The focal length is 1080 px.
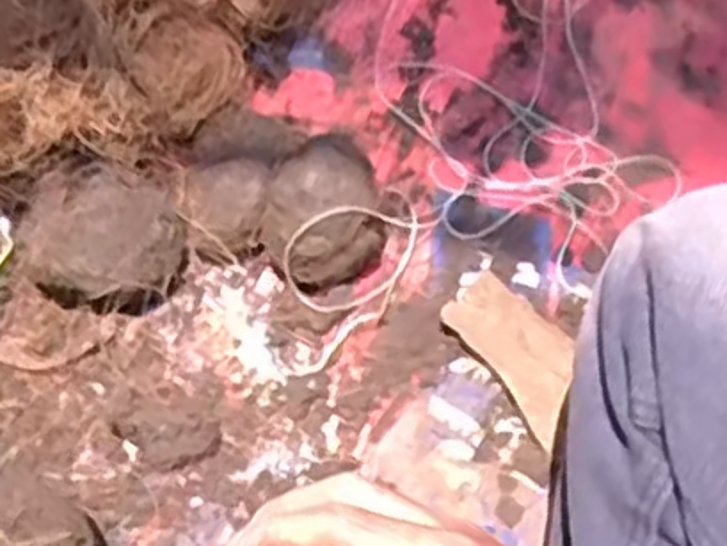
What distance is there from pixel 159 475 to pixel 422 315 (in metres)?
0.18

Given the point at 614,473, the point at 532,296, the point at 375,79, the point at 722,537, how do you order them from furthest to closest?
the point at 375,79, the point at 532,296, the point at 614,473, the point at 722,537

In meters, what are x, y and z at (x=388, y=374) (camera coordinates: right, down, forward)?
(0.015, 0.059, 0.630)

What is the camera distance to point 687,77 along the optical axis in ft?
2.47

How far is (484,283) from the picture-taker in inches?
25.47

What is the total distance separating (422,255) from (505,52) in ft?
0.59

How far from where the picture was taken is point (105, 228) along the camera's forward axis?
2.049 feet

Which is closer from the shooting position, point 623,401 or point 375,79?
point 623,401

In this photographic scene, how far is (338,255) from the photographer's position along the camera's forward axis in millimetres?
635

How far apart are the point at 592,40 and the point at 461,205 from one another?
184 millimetres

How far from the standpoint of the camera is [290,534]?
34.7 cm

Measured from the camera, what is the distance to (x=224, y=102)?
69.3 cm

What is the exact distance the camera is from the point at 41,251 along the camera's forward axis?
621 mm

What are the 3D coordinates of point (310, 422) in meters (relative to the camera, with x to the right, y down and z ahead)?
(-0.030, 0.085, 0.613)

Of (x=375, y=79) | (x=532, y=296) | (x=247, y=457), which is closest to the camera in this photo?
(x=247, y=457)

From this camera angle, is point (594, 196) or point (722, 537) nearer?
point (722, 537)

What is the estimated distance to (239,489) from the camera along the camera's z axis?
1.949ft

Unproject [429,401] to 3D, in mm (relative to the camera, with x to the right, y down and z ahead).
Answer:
(38, 74, 623)

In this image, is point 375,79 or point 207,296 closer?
point 207,296

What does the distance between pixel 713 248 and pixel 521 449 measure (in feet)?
0.65

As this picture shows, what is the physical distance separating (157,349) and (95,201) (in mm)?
94

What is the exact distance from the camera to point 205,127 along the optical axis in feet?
2.26

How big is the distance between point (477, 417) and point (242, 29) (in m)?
0.29
